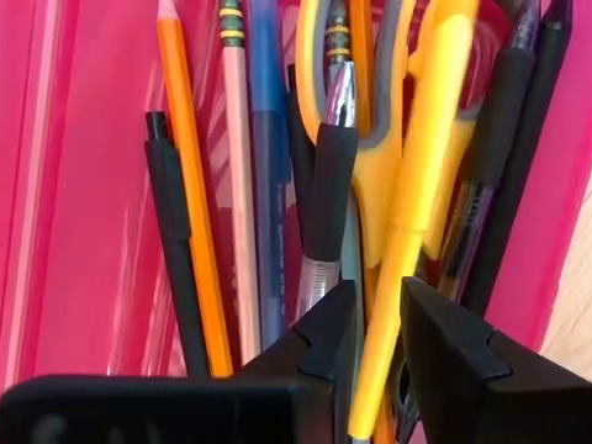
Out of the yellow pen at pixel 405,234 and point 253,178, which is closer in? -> The yellow pen at pixel 405,234
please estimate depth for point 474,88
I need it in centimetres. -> Approx. 11.7 cm
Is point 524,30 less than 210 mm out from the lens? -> Yes
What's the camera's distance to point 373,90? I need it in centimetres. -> Approx. 12.0 cm
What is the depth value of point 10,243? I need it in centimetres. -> Approx. 15.3 cm
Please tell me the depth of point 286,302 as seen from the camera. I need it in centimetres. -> Approx. 13.7 cm
